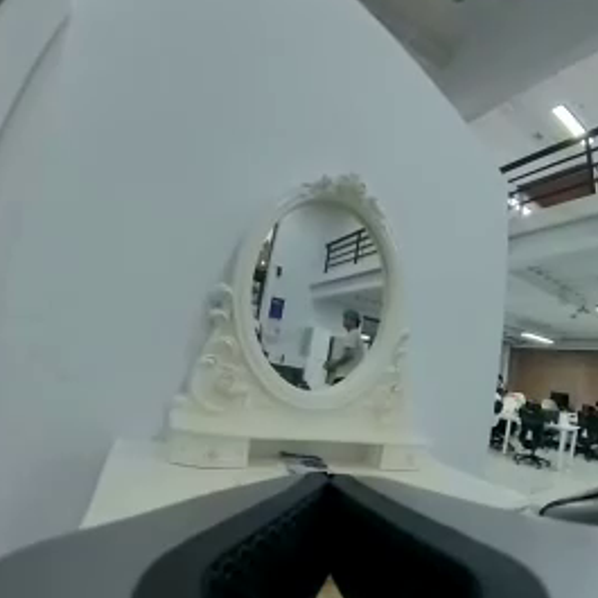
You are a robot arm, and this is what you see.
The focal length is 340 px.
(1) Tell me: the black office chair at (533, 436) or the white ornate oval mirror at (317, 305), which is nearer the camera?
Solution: the white ornate oval mirror
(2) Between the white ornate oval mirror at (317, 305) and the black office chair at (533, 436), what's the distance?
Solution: 236.7 in
